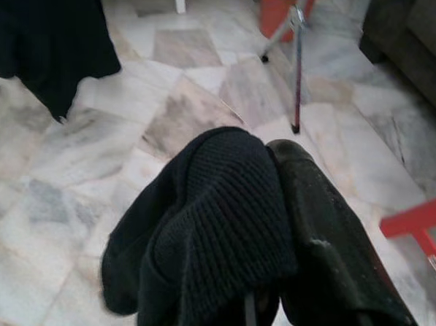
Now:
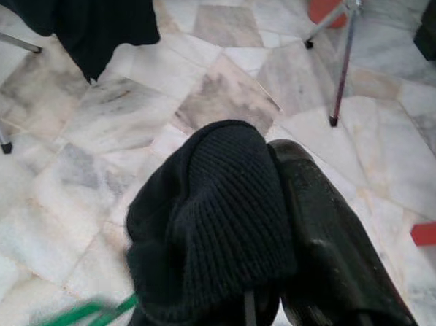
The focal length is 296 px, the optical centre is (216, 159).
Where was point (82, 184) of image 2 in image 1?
[52, 220]
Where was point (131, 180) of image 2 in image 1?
[102, 210]
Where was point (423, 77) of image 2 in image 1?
[372, 79]
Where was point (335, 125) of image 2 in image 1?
[298, 132]
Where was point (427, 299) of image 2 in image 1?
[402, 287]
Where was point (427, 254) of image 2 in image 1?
[397, 245]
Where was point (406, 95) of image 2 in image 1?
[359, 98]
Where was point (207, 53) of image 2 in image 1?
[168, 76]
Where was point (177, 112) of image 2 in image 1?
[144, 136]
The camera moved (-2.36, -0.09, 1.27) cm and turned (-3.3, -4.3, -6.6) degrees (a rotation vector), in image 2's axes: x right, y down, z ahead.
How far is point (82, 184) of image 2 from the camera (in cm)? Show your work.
Match in image 1: (52, 220)
Lens distortion: small
Corrected for the turn = (52, 220) rotated by (3.3, 4.3, 6.6) degrees = (76, 183)
Shift in x = 76 - 82 = -6 px, too small to triangulate
Depth by eye ≈ 86.1 cm
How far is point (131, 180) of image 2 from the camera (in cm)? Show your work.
Match in image 1: (102, 210)
Lens distortion: small
Corrected for the turn = (102, 210) rotated by (3.3, 4.3, 6.6) degrees = (124, 180)
Shift in x = 124 - 131 = -7 px, too small to triangulate
Depth by eye ≈ 86.8 cm
